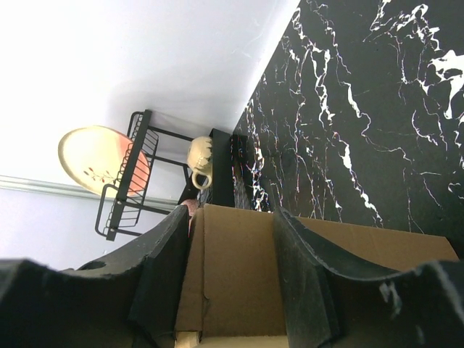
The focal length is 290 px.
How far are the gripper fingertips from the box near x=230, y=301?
Around 4.4 centimetres, I'd say.
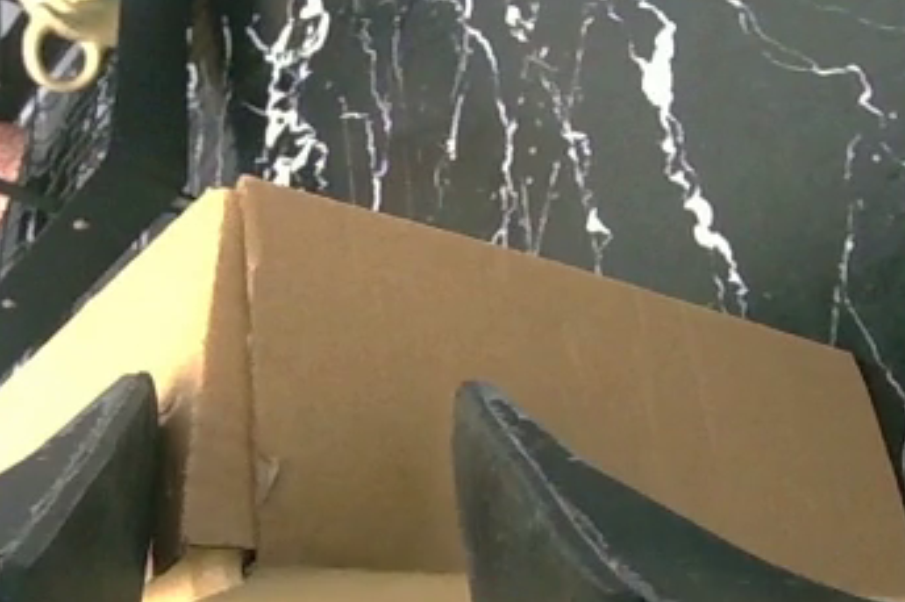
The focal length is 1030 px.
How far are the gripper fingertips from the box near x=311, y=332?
Around 1.2 centimetres, I'd say.
